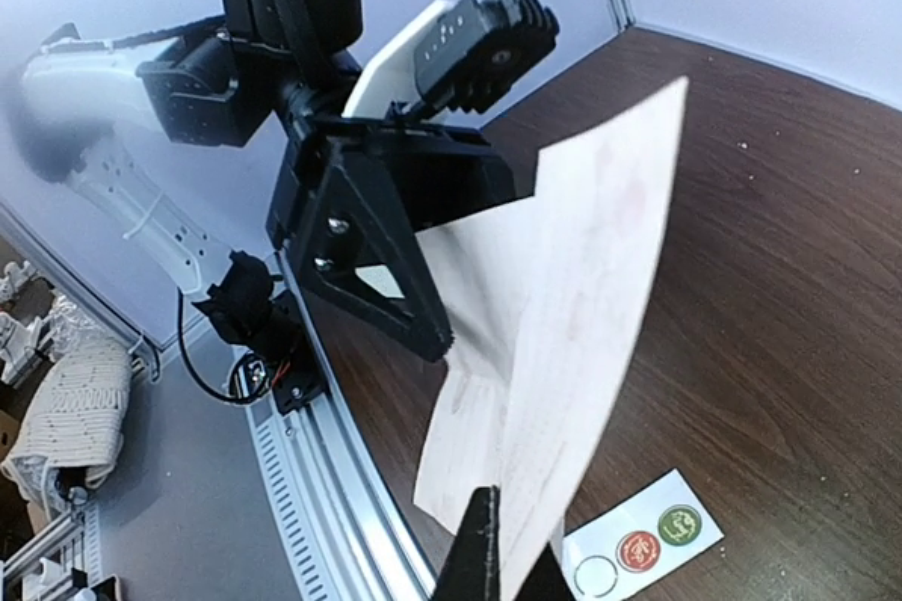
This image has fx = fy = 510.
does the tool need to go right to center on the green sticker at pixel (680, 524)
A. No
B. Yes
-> B
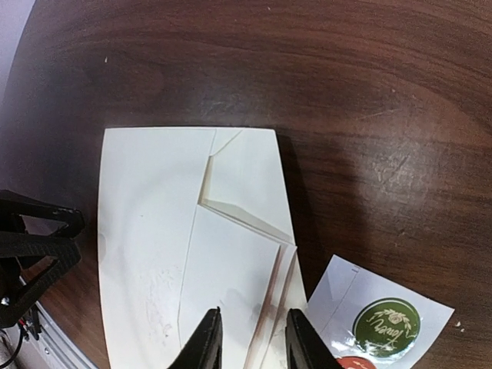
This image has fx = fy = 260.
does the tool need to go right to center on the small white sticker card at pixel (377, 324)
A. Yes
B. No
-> A
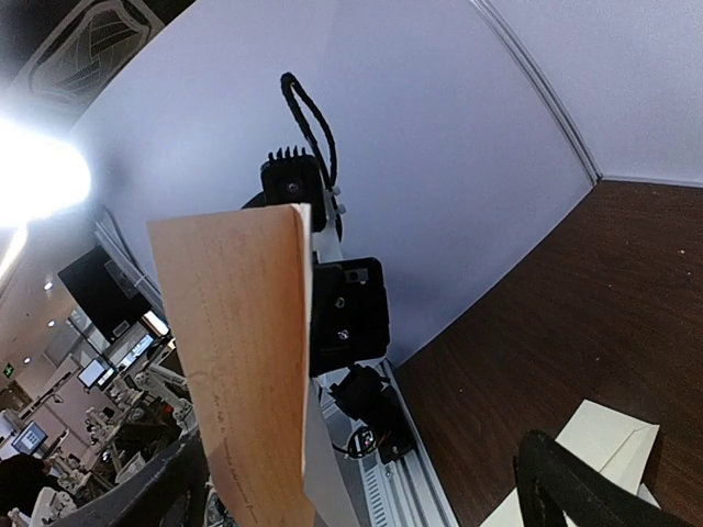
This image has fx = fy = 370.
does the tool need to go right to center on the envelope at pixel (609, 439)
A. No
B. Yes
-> B
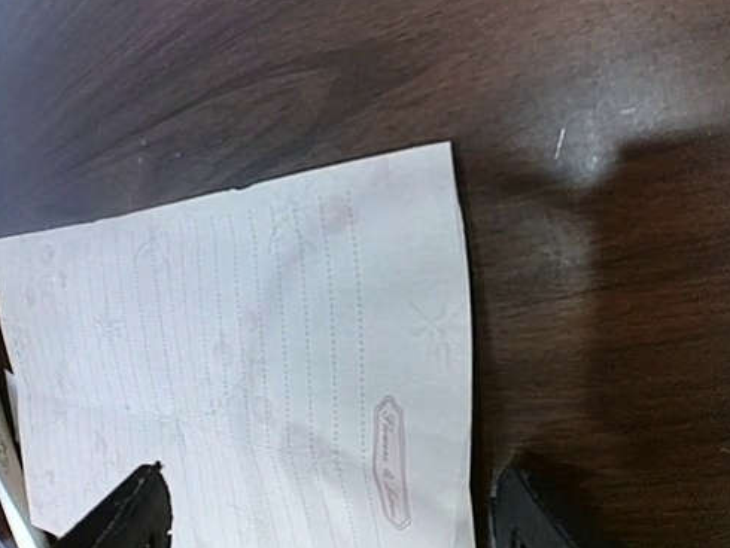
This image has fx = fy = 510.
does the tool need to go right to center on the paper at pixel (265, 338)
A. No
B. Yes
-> A
